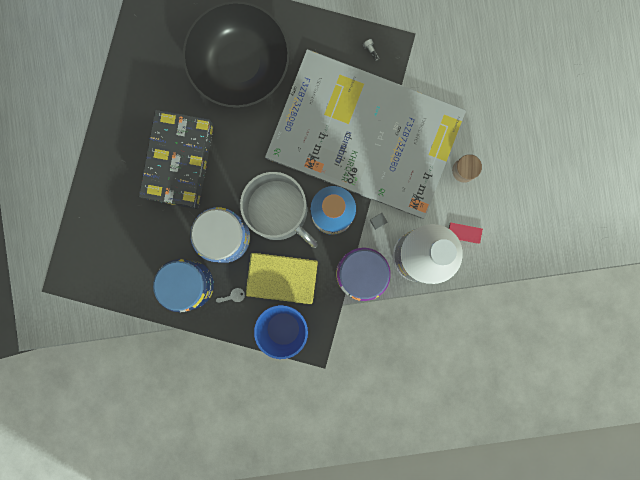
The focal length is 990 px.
Of the bottle near column 333, row 210 and point column 618, row 309, the camera is closer to the bottle near column 333, row 210.
Of point column 315, row 263 and point column 387, row 448, the camera is closer to point column 315, row 263.
Looking through the camera, the jar near column 183, row 285 is about 1.33 metres away.
From the viewpoint of this photo, the mug near column 275, row 207 is 1.44 metres away.
